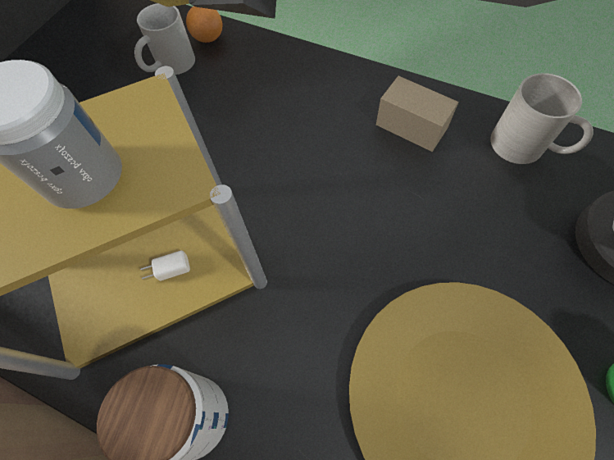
camera-to-jar at pixel (161, 418) distance - 32.7 centimeters.
est. distance the plate at pixel (468, 388) to the mug at pixel (164, 40) - 65.4 centimeters.
measured depth of the plate at pixel (468, 388) - 44.5 centimeters.
point (47, 140) ↔ point (123, 191) distance - 7.6 centimeters.
the mug at pixel (164, 40) distance to camera - 62.3 centimeters.
estimated depth of point (105, 413) - 33.0 centimeters.
